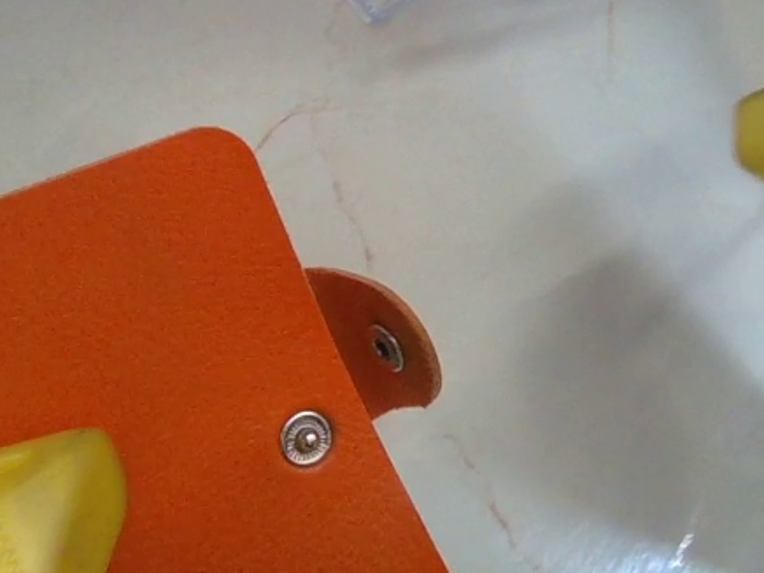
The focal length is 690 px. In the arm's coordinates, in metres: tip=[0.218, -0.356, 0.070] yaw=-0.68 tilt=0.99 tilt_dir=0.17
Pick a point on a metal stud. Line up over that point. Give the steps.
Metal stud: pixel (305, 440)
Spot straight below the gripper: (368, 452)
Gap right in the image ≈ -0.010 m
Gap up in the image ≈ 0.002 m
Image right, in the arm's axes = (cos(yaw), sin(yaw)) = (cos(-0.68), sin(-0.68)) = (0.778, -0.629)
Image up, in the arm's axes = (-sin(yaw), cos(yaw)) = (0.629, 0.778)
Move = gap right * image right + gap up * image up = -0.010 * (0.778, -0.629) + 0.002 * (0.629, 0.778) = (-0.007, 0.008) m
Goal = tip + move = (0.218, -0.356) + (-0.007, 0.008) = (0.211, -0.348) m
Distance to move = sqrt((-0.007)^2 + 0.008^2) = 0.011 m
Lined up already (within 0.02 m)? 0.011 < 0.02, so yes
